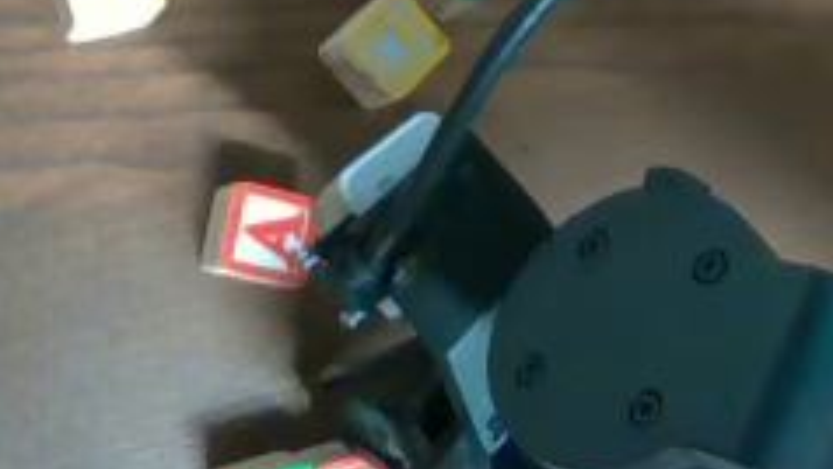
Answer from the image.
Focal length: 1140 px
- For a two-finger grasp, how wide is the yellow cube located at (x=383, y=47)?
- The yellow cube located at (x=383, y=47) measures 0.037 meters across.
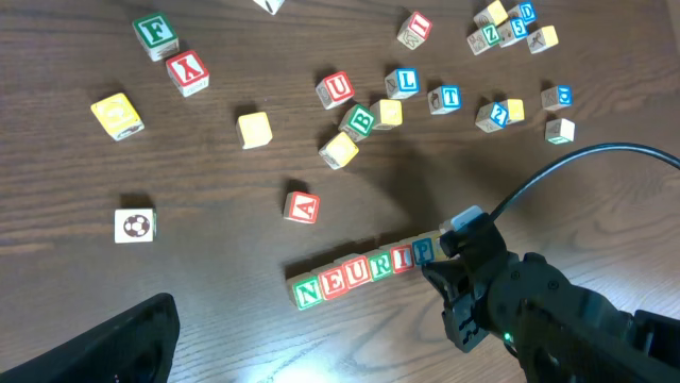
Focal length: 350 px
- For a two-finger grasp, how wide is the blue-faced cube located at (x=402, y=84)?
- The blue-faced cube located at (x=402, y=84) measures 0.042 meters across.
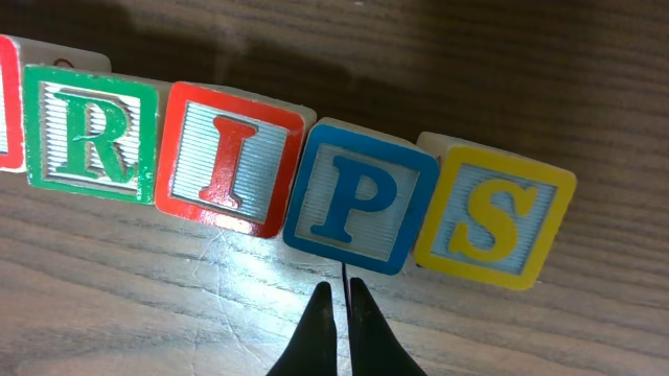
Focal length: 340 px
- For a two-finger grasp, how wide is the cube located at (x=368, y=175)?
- The cube located at (x=368, y=175) measures 0.030 meters across.
